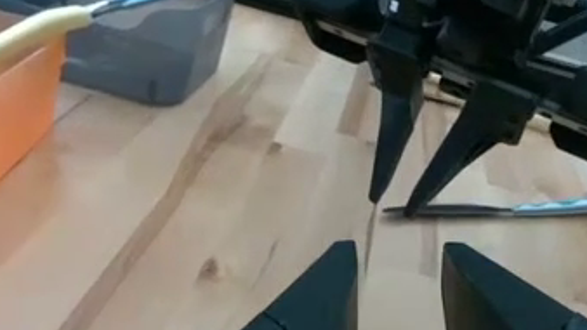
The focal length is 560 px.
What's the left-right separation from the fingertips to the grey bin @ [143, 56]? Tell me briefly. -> About 16.7 centimeters to the left.
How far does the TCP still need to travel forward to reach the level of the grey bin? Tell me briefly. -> That'd be 32.7 centimeters.
